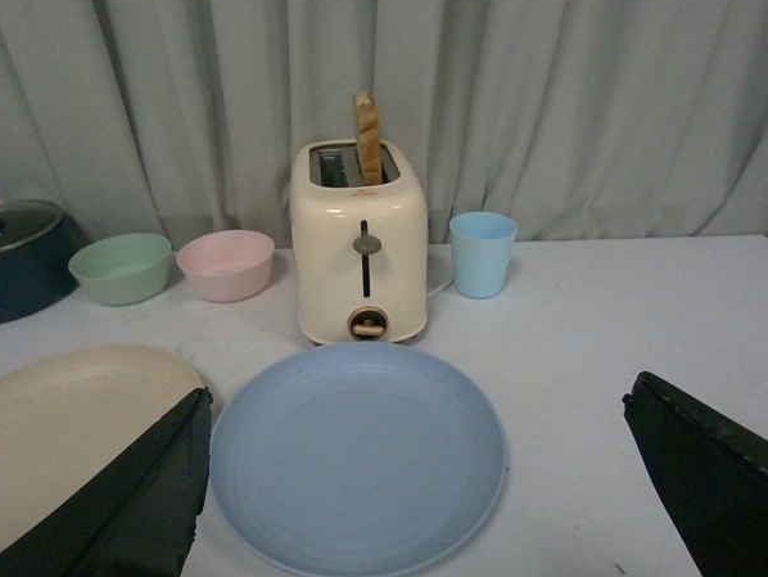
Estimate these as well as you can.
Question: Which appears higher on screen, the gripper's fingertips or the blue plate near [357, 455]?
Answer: The gripper's fingertips.

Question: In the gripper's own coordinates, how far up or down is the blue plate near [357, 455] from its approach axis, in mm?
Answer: Down 258 mm.

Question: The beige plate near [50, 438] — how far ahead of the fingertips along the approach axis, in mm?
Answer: 225 mm.

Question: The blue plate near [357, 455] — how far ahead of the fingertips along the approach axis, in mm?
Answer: 205 mm.

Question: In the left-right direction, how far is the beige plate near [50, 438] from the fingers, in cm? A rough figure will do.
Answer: Left 27 cm.

